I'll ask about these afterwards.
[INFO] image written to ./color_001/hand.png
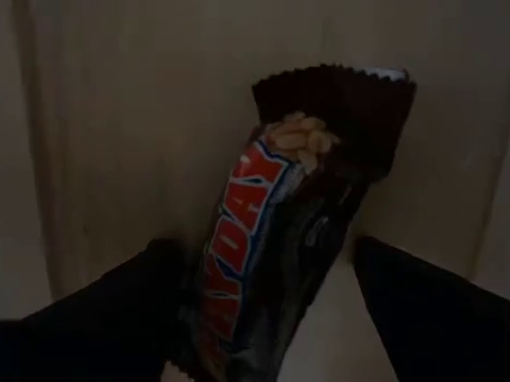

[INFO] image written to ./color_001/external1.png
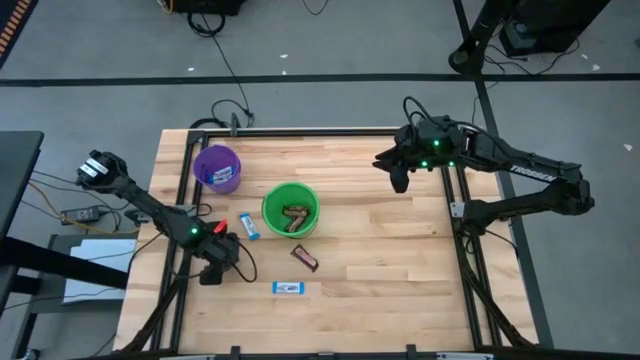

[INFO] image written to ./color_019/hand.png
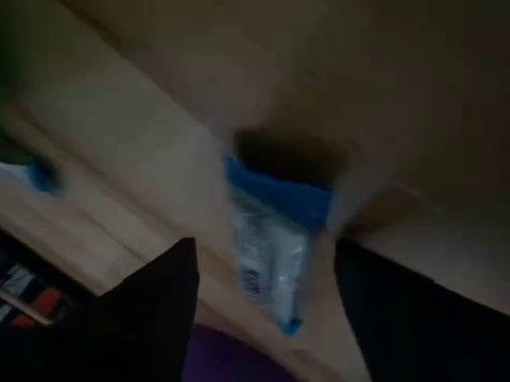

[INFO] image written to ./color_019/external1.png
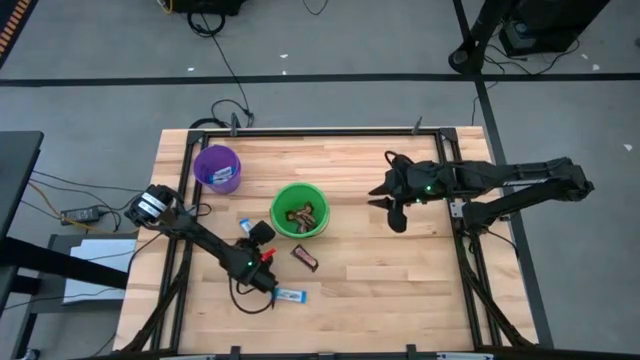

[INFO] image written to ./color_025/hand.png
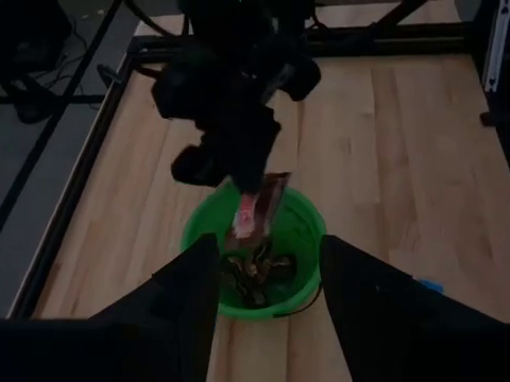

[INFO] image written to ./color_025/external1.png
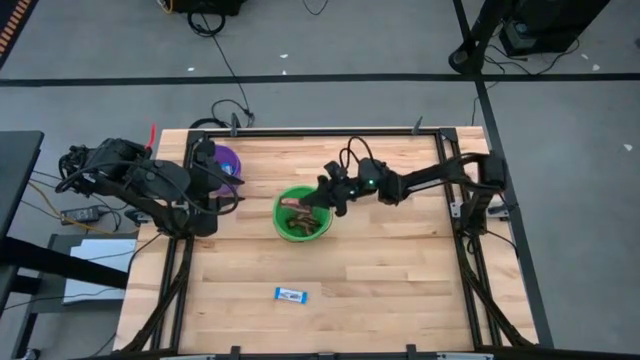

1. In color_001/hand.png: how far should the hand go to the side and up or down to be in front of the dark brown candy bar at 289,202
0.001 m to the right and 0.026 m up
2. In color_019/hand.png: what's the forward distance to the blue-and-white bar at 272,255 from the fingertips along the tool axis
About 0.007 m
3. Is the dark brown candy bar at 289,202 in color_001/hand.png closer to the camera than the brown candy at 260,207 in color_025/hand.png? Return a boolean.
True
